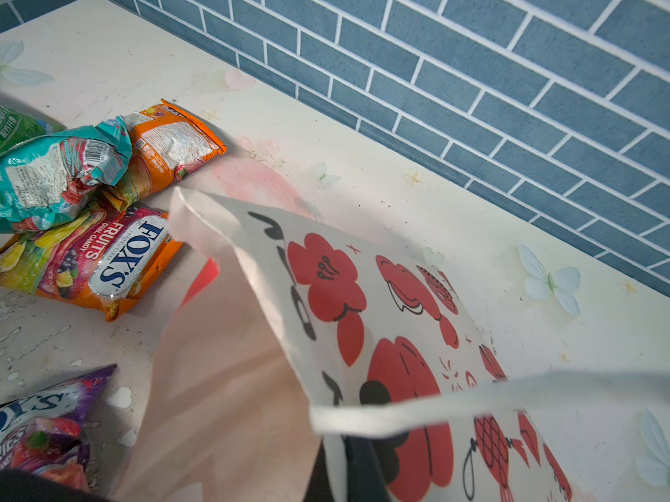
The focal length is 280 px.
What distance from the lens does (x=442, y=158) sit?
0.482m

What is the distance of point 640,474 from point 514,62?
0.480m

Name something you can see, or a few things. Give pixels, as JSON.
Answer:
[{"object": "white string handle", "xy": [498, 395]}]

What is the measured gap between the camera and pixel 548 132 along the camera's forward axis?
378 millimetres

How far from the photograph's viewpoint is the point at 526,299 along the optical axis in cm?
39.3

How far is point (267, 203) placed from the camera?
392 mm

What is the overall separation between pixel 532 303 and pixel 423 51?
356 millimetres

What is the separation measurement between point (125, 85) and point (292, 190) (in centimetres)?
30.3

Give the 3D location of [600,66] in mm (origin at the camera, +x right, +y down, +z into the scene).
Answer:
(292, -190, 311)

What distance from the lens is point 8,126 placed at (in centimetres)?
32.5

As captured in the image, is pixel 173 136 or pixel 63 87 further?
pixel 63 87

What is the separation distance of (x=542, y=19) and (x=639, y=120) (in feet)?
0.526

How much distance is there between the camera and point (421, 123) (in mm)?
454

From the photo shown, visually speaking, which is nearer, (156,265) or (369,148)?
(156,265)

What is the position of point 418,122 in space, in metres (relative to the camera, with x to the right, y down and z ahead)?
(0.134, -0.191, 0.456)

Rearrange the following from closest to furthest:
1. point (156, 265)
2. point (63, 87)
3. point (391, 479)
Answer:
point (391, 479)
point (156, 265)
point (63, 87)

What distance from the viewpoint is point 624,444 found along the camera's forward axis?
0.322m

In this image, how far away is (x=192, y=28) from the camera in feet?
1.752
